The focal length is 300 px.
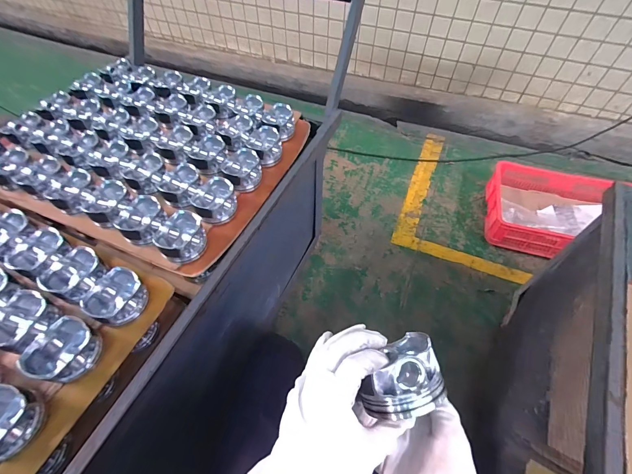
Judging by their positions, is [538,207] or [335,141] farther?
[335,141]

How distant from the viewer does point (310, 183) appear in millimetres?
863

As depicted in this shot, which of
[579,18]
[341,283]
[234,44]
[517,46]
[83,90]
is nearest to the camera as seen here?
[83,90]

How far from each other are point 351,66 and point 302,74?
0.342 meters

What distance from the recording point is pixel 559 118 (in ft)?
5.554

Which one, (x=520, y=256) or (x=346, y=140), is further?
(x=346, y=140)

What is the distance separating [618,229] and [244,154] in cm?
76.4

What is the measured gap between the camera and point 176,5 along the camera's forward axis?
2.109 m

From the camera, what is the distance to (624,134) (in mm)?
1653

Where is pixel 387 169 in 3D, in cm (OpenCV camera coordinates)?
(39.1, -36.9, 165.5)

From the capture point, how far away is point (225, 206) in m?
0.579

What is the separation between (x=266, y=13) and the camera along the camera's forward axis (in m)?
1.940

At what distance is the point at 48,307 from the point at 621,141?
248.2 cm

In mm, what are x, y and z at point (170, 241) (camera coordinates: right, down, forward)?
(-258, 8, 537)

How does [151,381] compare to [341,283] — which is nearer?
[151,381]

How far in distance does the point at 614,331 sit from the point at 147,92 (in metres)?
1.080

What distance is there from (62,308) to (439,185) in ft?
5.110

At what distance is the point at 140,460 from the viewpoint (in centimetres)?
51.5

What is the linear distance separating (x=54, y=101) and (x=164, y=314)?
25.27 inches

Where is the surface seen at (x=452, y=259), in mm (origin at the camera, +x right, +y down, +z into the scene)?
(601, 101, 1338)

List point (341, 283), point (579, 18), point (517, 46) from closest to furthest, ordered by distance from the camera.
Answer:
1. point (341, 283)
2. point (579, 18)
3. point (517, 46)

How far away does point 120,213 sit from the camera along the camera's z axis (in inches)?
21.17

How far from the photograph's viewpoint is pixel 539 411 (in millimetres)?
634
